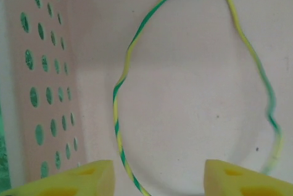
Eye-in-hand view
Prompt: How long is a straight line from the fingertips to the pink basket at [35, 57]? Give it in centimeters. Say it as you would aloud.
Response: seven centimetres

